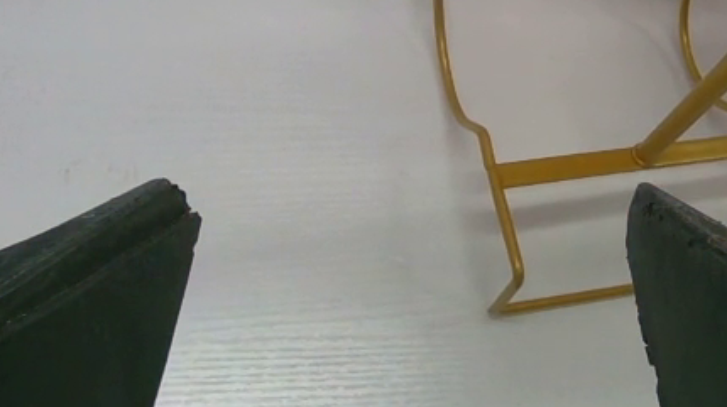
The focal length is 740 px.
Operator check: the gold rack @ 560,166 left or right of TCP?
Answer:
right
